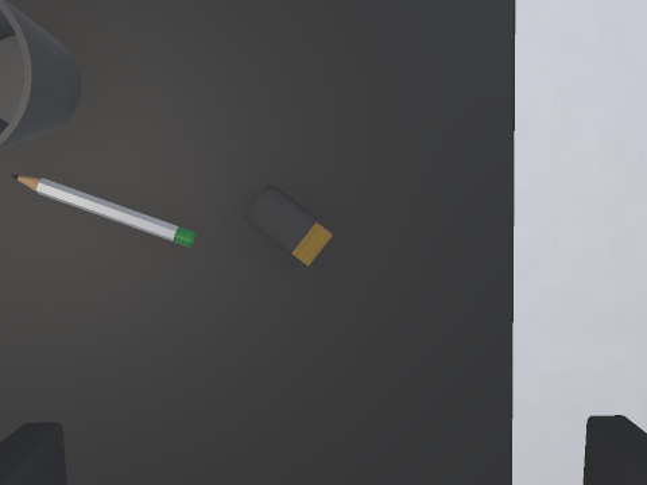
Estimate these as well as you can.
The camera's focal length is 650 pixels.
sensor-to-spot at pixel (x=135, y=74) distance = 14.8 inches
the pencil @ (x=108, y=210) observed depth = 15.0 inches
point-to-point distance the spot at pixel (x=121, y=7)–the pencil @ (x=108, y=210) = 4.6 inches
the spot at pixel (x=206, y=76) z-depth = 14.9 inches
